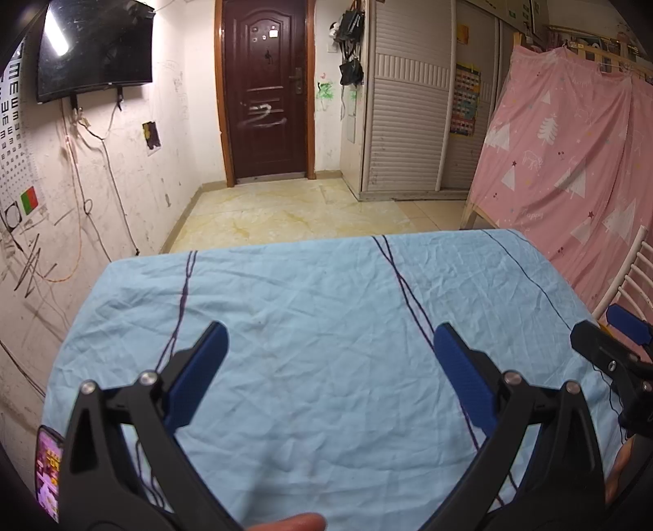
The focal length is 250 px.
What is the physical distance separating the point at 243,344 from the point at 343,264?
0.396ft

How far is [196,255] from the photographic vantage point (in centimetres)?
24.7

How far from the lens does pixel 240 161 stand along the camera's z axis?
7.383 feet

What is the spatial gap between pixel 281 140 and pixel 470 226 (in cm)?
185.4

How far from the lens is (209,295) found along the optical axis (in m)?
0.203

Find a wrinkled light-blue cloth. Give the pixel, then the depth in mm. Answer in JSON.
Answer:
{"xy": [327, 294], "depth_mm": 210}

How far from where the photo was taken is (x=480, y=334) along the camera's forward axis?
6.89 inches

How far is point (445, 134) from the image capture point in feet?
5.907

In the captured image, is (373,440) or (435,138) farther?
(435,138)

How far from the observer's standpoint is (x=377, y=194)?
2.057m

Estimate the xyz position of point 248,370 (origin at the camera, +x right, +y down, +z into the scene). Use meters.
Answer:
(-0.055, 0.076, 0.152)

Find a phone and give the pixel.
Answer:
(49,470)

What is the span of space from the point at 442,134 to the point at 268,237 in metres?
1.647

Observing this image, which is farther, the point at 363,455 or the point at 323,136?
the point at 323,136

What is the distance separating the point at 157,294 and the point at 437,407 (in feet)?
0.818

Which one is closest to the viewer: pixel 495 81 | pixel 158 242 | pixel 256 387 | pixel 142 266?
pixel 256 387

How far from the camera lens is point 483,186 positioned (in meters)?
1.440

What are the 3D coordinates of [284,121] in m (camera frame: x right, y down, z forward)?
(-0.436, -1.290, 2.103)

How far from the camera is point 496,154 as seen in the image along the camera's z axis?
4.174 ft
